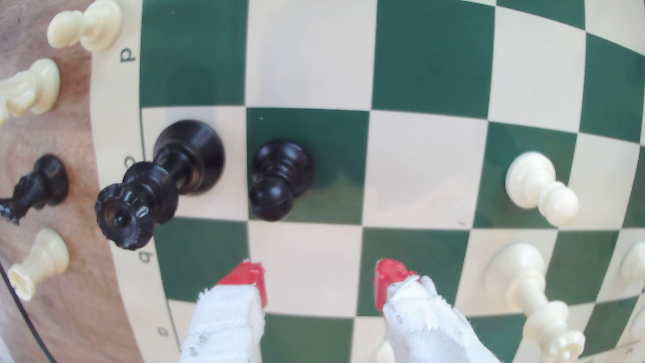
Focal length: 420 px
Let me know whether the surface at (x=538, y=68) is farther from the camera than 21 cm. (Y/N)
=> N
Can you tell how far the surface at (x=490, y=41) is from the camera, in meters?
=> Somewhere near 0.111 m.
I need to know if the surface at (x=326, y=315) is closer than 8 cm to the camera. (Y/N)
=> N
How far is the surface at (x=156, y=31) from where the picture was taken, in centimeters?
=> That's 11.0 cm.
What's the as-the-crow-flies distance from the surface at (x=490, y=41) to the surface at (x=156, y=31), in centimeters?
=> Roughly 10.3 cm.
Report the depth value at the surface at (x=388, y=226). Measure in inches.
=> Approximately 5.2 in.
